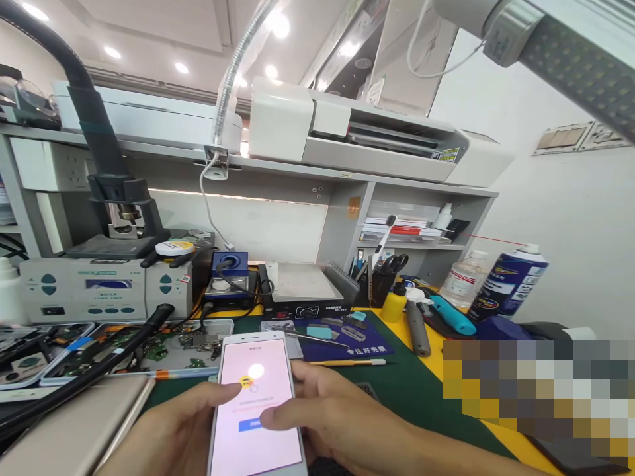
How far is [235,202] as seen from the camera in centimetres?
52.0

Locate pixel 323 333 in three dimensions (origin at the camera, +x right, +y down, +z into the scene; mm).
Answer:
(8, 205, 343)

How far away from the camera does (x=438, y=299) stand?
47.6cm

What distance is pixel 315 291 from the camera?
0.394 meters

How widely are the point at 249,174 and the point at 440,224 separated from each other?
52.1 centimetres

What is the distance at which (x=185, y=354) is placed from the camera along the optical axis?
0.270m

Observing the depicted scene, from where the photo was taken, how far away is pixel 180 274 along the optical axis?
0.293 m

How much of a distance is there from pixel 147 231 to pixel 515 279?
2.115ft

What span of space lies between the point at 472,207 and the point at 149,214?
0.689 metres

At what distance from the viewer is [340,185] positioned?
1.703 ft

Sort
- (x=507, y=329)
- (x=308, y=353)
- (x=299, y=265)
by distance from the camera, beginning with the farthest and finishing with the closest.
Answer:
(x=299, y=265)
(x=507, y=329)
(x=308, y=353)

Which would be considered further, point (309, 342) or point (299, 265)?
point (299, 265)

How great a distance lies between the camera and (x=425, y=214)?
488mm

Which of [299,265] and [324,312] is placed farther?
[299,265]

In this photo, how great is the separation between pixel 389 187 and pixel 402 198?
2.20 inches

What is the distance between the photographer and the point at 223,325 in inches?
12.83

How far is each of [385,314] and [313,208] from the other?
357 mm

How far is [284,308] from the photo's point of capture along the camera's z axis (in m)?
0.354

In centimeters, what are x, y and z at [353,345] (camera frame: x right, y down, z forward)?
(5.5, 22.1, 33.3)

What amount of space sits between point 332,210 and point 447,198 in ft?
1.033

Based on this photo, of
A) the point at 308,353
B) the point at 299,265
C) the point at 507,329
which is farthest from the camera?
the point at 299,265

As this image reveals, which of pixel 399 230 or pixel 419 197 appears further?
pixel 419 197

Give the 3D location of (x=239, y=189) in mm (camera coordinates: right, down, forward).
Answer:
(-196, -161, 515)
